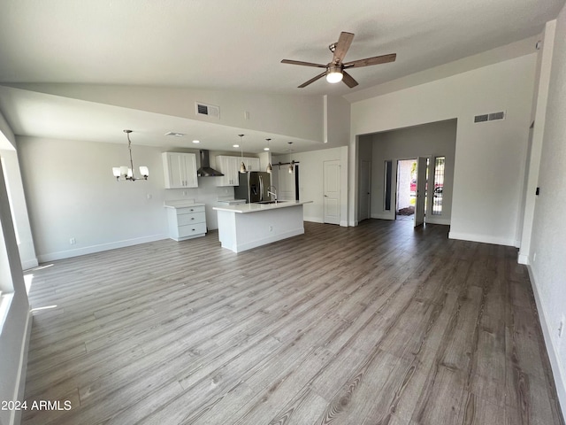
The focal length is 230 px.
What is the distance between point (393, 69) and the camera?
418cm

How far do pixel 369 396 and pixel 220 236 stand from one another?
14.1ft

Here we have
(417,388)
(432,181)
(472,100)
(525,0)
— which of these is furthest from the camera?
(432,181)

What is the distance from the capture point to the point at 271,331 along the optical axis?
227 centimetres

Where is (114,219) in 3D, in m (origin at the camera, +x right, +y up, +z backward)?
(-4.05, -0.16, -5.52)

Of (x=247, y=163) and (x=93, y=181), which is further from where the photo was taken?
(x=247, y=163)

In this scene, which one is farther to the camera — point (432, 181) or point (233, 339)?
point (432, 181)

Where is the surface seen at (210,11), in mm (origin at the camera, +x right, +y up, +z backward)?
(-623, 1732, -1981)

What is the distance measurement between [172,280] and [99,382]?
1873 mm

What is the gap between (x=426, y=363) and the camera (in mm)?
1820

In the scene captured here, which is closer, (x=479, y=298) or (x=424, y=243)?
(x=479, y=298)

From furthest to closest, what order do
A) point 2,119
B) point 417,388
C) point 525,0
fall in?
point 2,119, point 525,0, point 417,388

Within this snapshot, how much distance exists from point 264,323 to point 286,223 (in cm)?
361

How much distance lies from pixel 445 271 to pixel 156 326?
13.3 feet

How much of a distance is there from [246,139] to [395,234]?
176 inches

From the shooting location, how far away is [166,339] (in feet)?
7.26

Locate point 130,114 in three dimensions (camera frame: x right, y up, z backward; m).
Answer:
(-2.14, 1.37, -3.21)

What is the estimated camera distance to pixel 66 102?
270 cm

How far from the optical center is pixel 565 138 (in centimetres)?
211

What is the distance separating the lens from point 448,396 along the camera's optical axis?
5.06 ft

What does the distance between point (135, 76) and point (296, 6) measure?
200cm

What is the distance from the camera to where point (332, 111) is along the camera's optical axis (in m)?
6.05

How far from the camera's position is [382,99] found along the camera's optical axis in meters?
6.03
